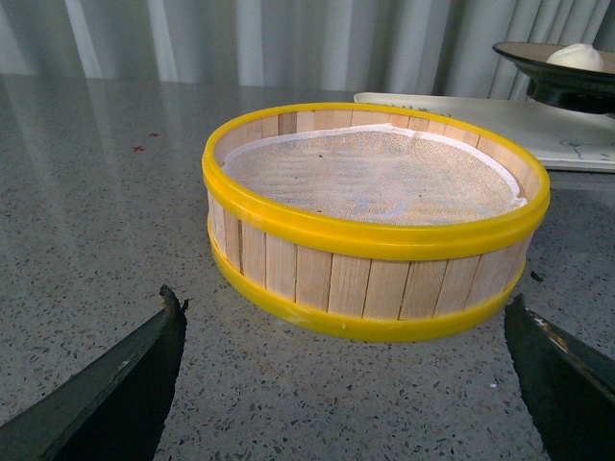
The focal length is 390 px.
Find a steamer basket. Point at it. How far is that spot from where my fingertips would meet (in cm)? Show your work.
Where the fingertips would meet: at (340, 317), depth ≈ 10.2 cm
Steamer basket: at (340, 278), depth ≈ 18.0 cm
Forward = object depth - fingertip depth = 18.0 - 10.2 = 7.8 cm
Right of the fingertips ≈ 0.7 cm
Down from the fingertips ≈ -0.2 cm
Distance = sqrt(forward^2 + right^2 + down^2) = sqrt(7.8^2 + 0.7^2 + (-0.2)^2) = 7.8 cm
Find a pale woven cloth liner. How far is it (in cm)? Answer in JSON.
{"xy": [370, 173], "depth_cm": 31.2}
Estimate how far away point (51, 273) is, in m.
0.230
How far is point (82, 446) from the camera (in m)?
0.061
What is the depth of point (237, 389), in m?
0.170
